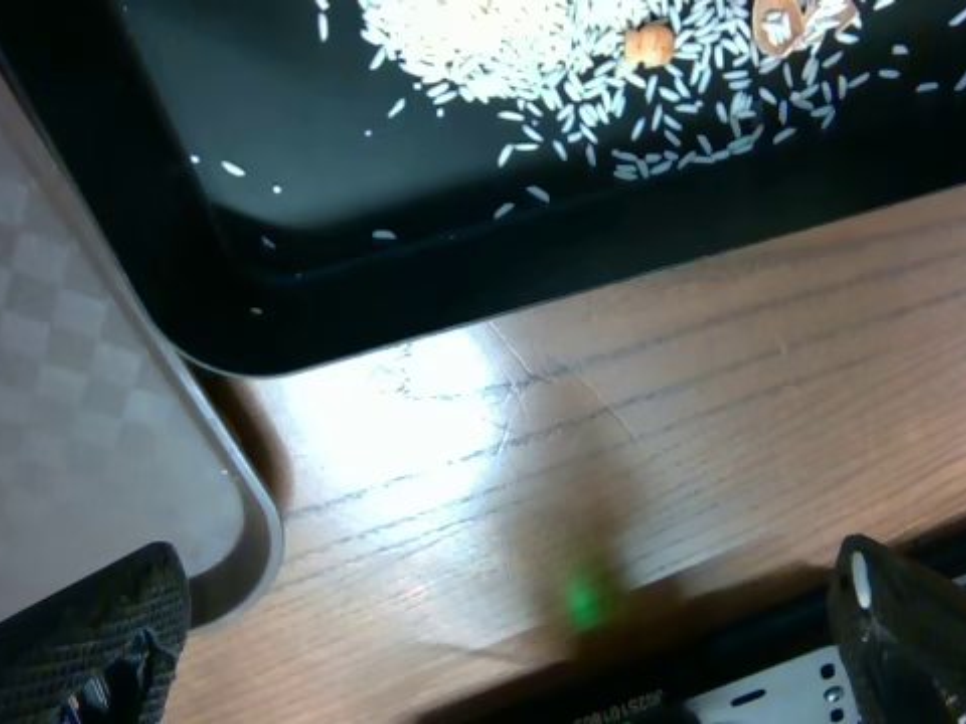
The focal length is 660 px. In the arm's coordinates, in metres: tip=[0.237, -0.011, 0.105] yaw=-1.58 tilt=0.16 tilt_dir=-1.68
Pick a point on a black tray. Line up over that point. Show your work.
Black tray: at (164, 81)
Spot straight below the gripper: (437, 307)
Error right in the picture ≈ -0.067 m
Error up in the picture ≈ 0.065 m
Picture right, in the arm's axes = (cos(yaw), sin(yaw)) = (cos(-1.58), sin(-1.58)) = (-0.009, -1.000)
Picture up, in the arm's axes = (-sin(yaw), cos(yaw)) = (1.000, -0.009)
Move = error right * picture right + error up * picture up = -0.067 * (-0.009, -1.000) + 0.065 * (1.000, -0.009) = (0.066, 0.066) m
New position = tip + move = (0.237, -0.011) + (0.066, 0.066) = (0.303, 0.055) m
Length of the move = sqrt(0.066^2 + 0.066^2) = 0.093 m
Lined up already (within 0.02 m)? 0.093 >= 0.02, so no
